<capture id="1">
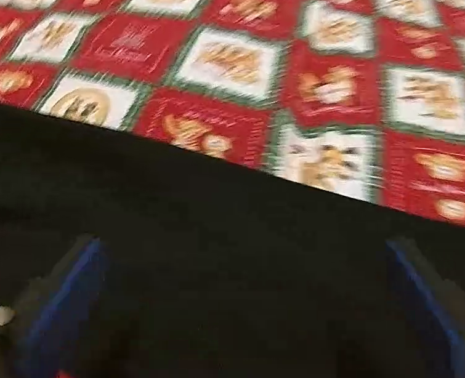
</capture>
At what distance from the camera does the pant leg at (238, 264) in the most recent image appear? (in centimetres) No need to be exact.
18
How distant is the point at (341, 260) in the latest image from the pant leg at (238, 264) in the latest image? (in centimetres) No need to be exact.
5
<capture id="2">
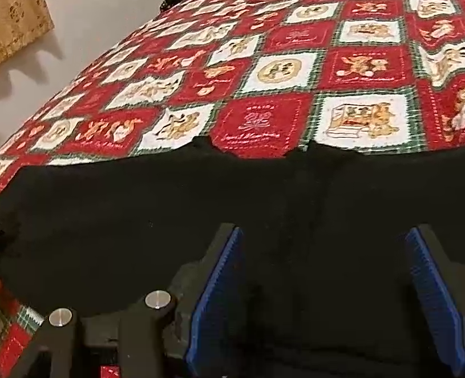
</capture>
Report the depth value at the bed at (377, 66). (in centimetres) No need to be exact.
31
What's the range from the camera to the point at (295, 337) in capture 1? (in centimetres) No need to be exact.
16
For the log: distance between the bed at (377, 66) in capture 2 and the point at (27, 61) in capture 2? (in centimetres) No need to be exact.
155
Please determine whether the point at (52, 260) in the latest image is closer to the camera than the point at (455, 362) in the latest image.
No
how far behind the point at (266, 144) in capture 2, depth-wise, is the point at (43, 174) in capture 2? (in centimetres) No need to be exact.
6
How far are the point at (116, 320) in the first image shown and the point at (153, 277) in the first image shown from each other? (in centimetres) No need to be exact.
3
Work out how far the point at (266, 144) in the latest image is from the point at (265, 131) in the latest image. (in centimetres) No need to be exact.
2
